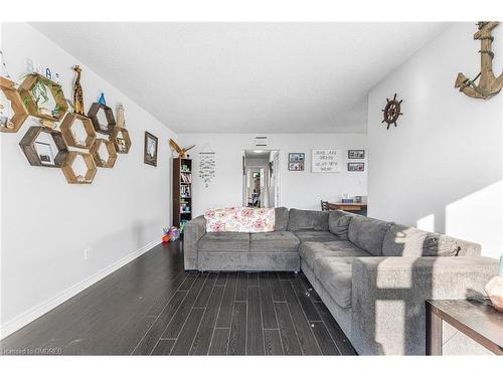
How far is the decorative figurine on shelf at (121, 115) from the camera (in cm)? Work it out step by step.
Edges: (120, 103), (121, 127)
Real size ≈ 34.3 cm
Size in pixels = √((121 - 120)² + (127 - 103)²) = 24 px
Focal length ≈ 230 px
Depth = focal length · real size / size in pixels = 230 · 34.3 / 24 = 328.7 cm
